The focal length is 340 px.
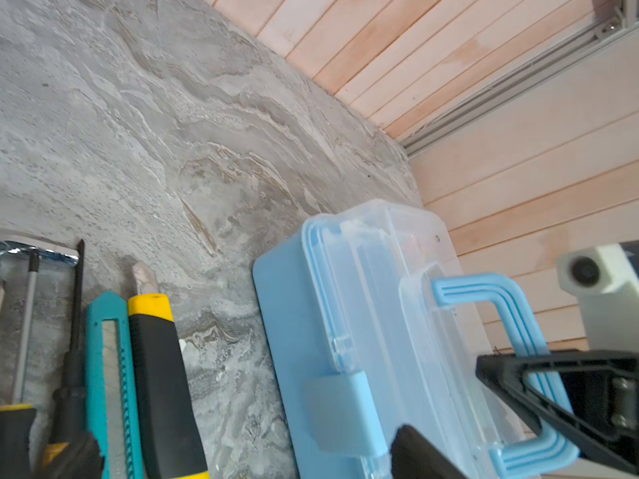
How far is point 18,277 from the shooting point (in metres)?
0.15

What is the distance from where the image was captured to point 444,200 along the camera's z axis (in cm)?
83.9

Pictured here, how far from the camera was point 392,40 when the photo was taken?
1.974 ft

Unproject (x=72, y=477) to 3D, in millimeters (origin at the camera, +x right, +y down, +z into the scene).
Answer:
(-57, 52, 65)

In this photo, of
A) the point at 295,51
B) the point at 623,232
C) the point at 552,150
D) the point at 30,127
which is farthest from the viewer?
the point at 552,150

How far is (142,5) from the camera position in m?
0.30

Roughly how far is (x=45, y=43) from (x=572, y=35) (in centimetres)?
82.7

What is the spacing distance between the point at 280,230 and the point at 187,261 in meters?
0.13

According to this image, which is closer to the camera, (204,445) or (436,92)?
(204,445)

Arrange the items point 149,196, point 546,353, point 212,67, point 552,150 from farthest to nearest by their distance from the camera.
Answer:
point 552,150, point 212,67, point 546,353, point 149,196

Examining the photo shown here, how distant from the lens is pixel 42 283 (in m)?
0.16

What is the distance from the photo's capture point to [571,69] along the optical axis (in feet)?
2.45

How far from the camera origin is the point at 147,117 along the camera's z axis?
0.863ft

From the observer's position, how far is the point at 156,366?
186mm

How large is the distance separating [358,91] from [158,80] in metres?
0.46

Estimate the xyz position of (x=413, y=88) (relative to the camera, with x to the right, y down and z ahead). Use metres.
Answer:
(0.170, -0.271, 0.721)

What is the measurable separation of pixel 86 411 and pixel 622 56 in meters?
0.91

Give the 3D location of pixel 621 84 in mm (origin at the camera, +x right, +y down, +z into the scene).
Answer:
(489, -240, 708)

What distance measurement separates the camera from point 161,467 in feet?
0.55

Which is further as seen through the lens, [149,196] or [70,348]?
[149,196]

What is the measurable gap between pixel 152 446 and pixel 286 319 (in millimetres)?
127

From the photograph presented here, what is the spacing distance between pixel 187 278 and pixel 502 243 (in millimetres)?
692

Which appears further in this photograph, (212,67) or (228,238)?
(212,67)
